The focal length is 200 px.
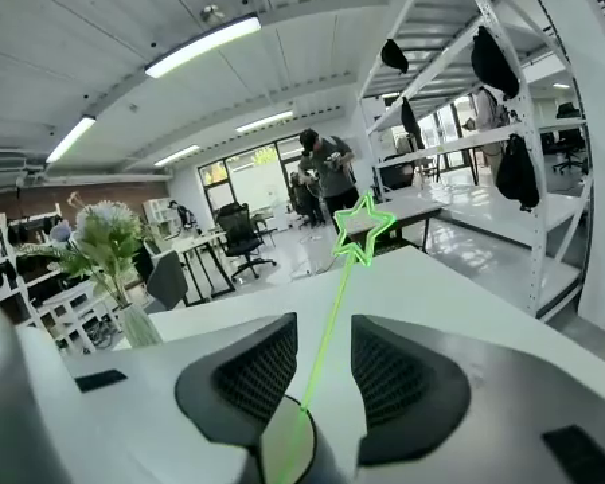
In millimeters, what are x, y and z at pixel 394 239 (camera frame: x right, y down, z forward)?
(911, -5, 1896)

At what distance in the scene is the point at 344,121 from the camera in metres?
4.742

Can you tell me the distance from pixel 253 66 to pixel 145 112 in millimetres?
2232

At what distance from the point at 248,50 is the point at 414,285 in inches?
145.35

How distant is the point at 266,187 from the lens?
5029 mm

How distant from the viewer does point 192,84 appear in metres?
2.665

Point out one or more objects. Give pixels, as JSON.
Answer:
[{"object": "thin green star stick", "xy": [331, 326]}, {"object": "cup", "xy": [285, 459]}]

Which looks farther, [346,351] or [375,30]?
[375,30]

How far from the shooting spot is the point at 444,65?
2.225 ft

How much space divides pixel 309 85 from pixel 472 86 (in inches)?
152.75

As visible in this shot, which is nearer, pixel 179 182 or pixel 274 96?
pixel 274 96

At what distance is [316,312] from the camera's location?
0.469 m

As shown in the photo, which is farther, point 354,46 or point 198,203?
point 198,203

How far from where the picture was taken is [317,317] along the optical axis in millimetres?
449

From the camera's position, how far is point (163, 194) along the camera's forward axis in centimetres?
523.9

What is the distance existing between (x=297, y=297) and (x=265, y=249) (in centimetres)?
415.9

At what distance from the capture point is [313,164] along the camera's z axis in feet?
7.848

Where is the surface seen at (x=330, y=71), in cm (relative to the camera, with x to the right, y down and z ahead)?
(55.6, -375.6, 354.2)
